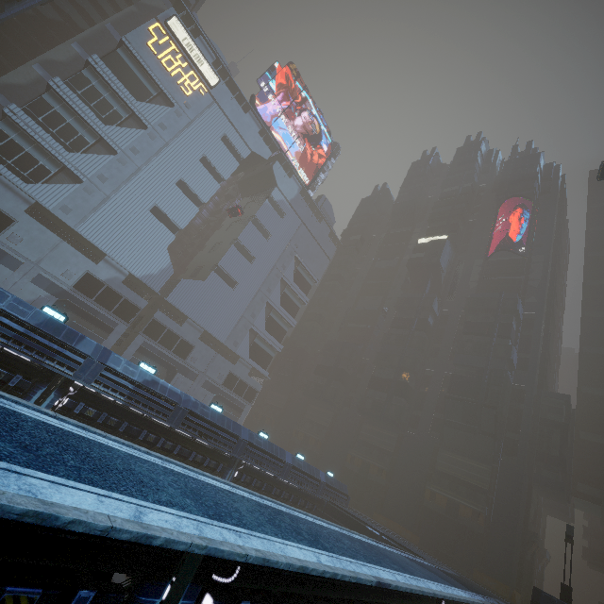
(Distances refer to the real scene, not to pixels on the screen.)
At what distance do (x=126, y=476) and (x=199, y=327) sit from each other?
44174mm

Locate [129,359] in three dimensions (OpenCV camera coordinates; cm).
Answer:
(-2324, 770, 4075)

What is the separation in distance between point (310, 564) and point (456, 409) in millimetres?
40585

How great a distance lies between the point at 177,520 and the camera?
4887 mm

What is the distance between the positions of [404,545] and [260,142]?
60.8m

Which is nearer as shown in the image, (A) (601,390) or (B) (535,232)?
(A) (601,390)

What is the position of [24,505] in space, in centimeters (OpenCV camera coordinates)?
(-283, 207, 308)

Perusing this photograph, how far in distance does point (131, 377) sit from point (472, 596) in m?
22.4

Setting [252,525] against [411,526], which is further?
[411,526]

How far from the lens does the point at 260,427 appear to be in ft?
196

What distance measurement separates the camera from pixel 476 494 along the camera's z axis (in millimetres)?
35625

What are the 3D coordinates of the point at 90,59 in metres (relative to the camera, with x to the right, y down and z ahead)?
(-26.02, -29.73, 37.09)

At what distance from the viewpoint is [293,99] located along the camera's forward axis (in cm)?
6116

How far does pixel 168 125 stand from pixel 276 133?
71.0ft

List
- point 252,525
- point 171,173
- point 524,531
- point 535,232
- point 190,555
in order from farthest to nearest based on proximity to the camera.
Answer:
point 535,232, point 171,173, point 524,531, point 252,525, point 190,555

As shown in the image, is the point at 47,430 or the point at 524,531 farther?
the point at 524,531

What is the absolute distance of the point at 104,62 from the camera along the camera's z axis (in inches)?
1522

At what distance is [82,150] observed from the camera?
3709cm

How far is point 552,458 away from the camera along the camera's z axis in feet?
120

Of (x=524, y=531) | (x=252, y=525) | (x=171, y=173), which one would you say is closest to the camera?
(x=252, y=525)

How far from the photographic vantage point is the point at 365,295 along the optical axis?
2680 inches

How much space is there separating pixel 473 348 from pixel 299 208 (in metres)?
41.4

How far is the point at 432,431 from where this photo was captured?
43.1 metres
